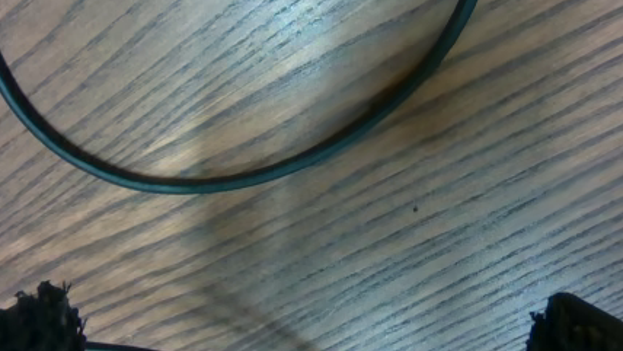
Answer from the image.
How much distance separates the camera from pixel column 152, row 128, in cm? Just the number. 15.1
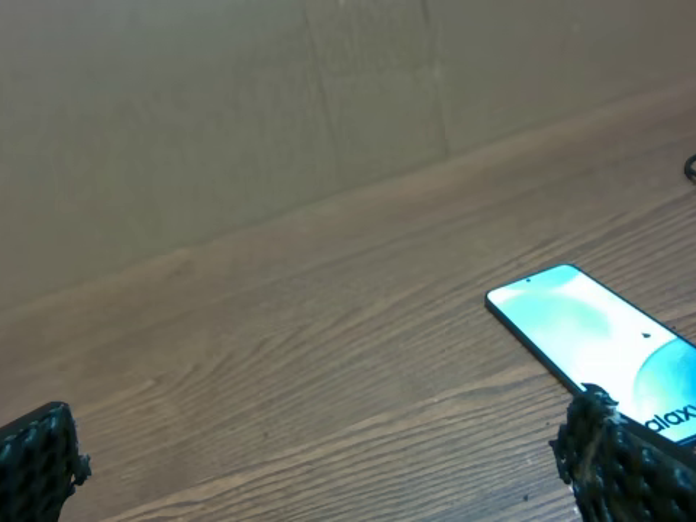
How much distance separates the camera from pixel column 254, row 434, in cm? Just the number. 31.3
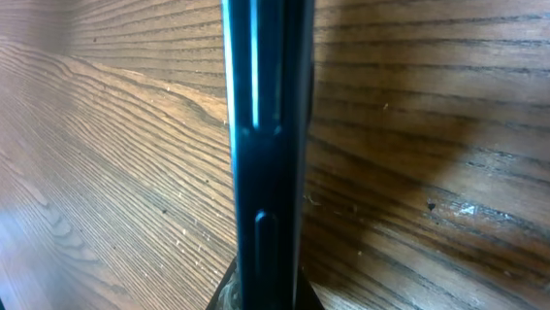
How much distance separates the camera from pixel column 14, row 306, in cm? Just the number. 47.2
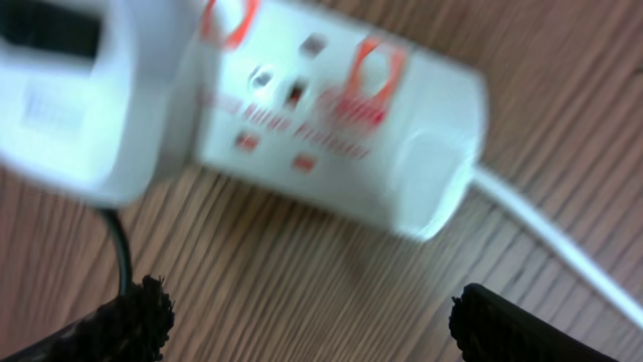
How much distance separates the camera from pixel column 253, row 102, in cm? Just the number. 11.5
